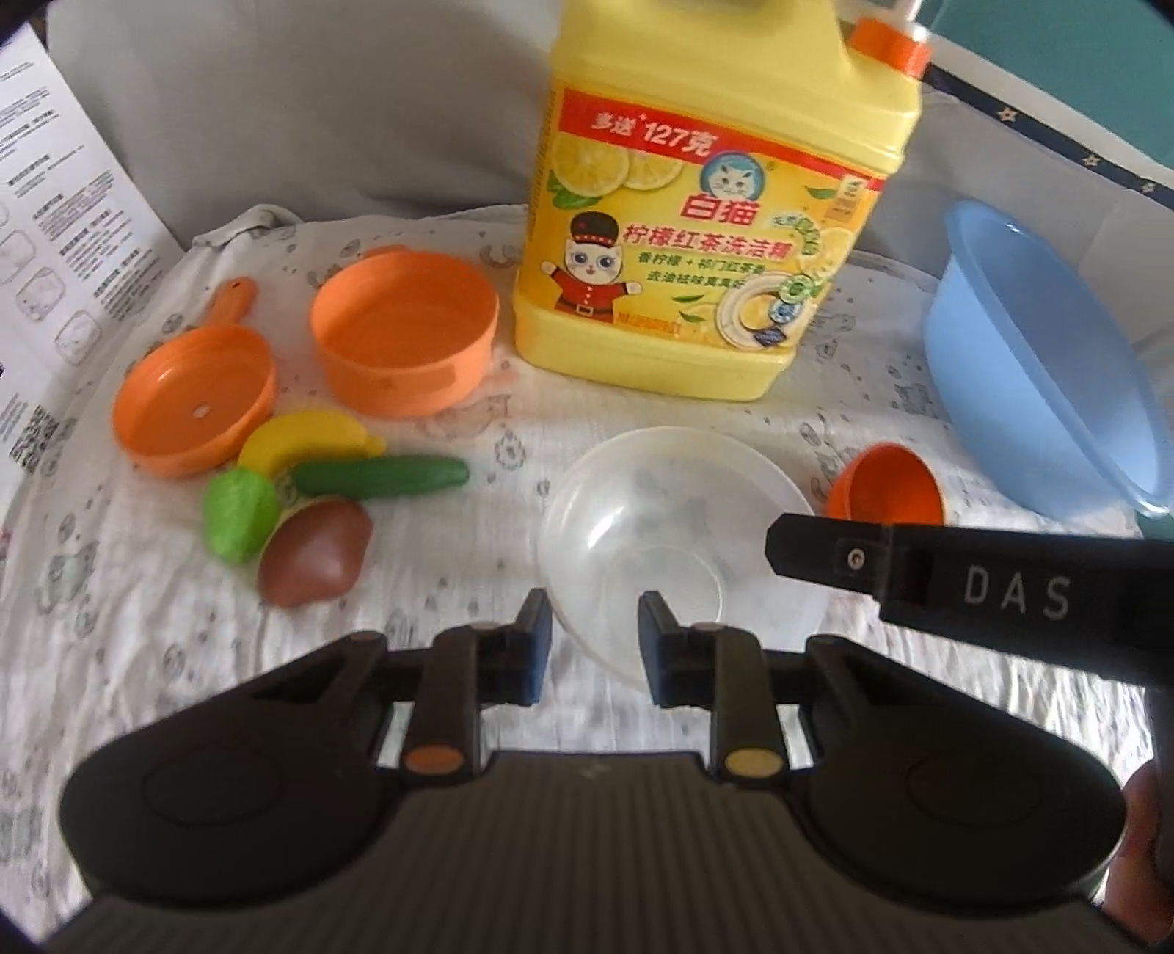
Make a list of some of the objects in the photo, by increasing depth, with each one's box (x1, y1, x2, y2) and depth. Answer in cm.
- clear plastic bowl: [538, 427, 827, 688], 17.5 cm
- green toy vegetable: [203, 467, 281, 564], 17.7 cm
- yellow detergent bottle: [514, 0, 929, 400], 18.2 cm
- brown toy vegetable: [258, 499, 372, 608], 18.4 cm
- yellow toy banana: [238, 409, 386, 480], 20.4 cm
- green toy vegetable: [291, 456, 470, 500], 21.6 cm
- orange toy frying pan: [113, 277, 277, 478], 22.1 cm
- orange cup: [825, 443, 944, 525], 24.2 cm
- orange cup: [310, 247, 499, 418], 26.4 cm

